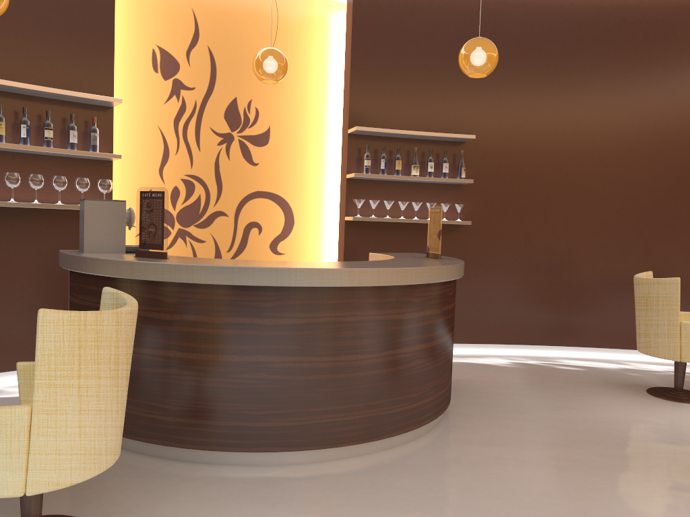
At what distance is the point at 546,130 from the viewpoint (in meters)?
6.32

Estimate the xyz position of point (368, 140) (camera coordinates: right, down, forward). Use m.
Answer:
(0.24, -1.19, 6.04)

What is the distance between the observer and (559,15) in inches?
246

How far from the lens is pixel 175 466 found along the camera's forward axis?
323 cm

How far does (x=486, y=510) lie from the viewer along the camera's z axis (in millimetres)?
2848

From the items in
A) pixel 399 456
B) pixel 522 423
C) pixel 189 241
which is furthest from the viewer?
pixel 189 241

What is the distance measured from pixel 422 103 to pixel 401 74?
366 mm

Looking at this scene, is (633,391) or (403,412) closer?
(403,412)

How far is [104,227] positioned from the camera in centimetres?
378

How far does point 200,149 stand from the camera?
6100mm

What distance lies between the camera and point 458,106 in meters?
6.22

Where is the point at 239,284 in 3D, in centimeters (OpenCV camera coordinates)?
(-55, 14, 312)

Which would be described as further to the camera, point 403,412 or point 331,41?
point 331,41

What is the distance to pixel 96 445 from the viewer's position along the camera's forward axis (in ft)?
7.37

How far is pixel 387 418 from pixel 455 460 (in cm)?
46

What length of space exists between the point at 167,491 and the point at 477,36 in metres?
5.27

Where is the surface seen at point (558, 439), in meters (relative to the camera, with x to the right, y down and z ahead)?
(1.38, 1.17, 3.86)

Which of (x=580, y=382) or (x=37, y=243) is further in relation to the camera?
(x=580, y=382)

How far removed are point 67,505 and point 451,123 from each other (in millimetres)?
4922

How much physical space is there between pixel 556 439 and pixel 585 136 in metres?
3.68

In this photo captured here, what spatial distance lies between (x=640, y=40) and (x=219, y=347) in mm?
5554

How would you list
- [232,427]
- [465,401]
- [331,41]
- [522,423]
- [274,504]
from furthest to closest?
[331,41]
[465,401]
[522,423]
[232,427]
[274,504]

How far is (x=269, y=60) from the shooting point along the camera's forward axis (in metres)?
4.85
